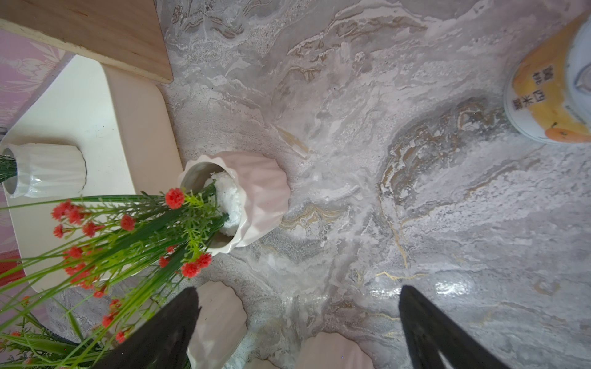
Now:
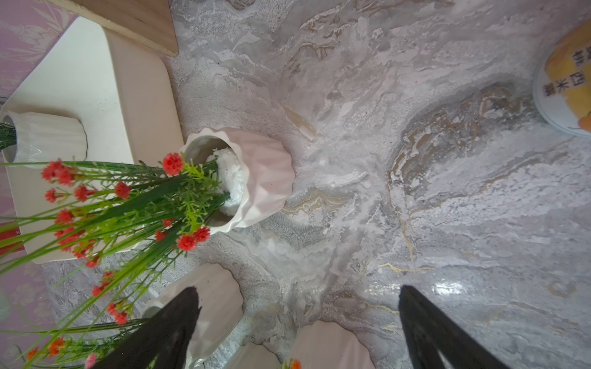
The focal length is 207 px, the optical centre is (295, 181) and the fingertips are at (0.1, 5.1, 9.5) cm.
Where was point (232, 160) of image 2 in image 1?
[229, 183]
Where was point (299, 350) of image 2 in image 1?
[303, 362]
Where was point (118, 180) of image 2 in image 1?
[123, 212]
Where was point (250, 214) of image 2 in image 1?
[249, 233]
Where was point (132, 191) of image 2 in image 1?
[137, 222]
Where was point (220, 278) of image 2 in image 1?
[223, 296]
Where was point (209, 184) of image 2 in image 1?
[209, 211]
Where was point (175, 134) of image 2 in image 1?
[173, 156]
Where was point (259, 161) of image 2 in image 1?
[255, 183]
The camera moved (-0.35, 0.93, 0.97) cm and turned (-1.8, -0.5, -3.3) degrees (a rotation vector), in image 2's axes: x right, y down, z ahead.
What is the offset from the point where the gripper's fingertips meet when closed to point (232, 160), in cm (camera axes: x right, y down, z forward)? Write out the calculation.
In image 1: (229, 183)
Lens distortion: small, but non-square pixels can throw off triangulation
Depth by eye ≈ 18.3 cm
Right of the camera ≈ -5.6 cm
Down from the camera ≈ -1.7 cm
Offset = (right, down, depth) - fingertips = (-5.6, -1.7, 18.3) - (0.1, 5.1, 9.5) = (-5.7, -6.8, 8.8) cm
Between the fingers? no
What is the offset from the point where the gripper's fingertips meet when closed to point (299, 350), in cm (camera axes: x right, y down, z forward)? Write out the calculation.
In image 1: (303, 362)
Lens distortion: small
Without the rotation = (303, 362) rotated by (1.8, 0.5, 3.3) degrees = (295, 351)
Shift in x = 295 - 299 = -4 px, too small to triangulate
Depth by eye ≈ 20.4 cm
Right of the camera ≈ 0.3 cm
Down from the camera ≈ 15.5 cm
Offset = (right, down, depth) - fingertips = (0.3, 15.5, 20.4) - (0.1, 5.1, 9.5) = (0.2, 10.4, 10.9) cm
Between the fingers? no
